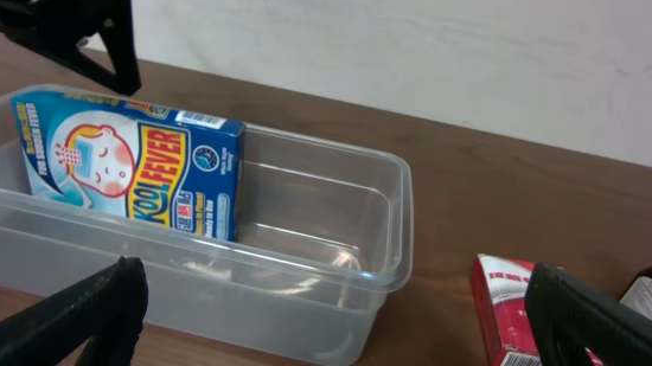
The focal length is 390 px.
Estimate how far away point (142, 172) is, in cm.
29.0
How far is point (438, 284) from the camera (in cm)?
32.8
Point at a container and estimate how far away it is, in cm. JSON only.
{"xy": [280, 294], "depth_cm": 21.8}
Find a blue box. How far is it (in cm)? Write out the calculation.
Pixel: (134, 159)
Opposite edges: (20, 139), (237, 181)
Span in the image = sqrt((237 - 20)^2 + (181 - 139)^2) = 221 px
Physical span ≈ 17.0 cm
Distance = focal length * physical span / span in the image = 390 * 17.0 / 221 = 30.0 cm
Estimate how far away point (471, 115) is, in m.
0.590
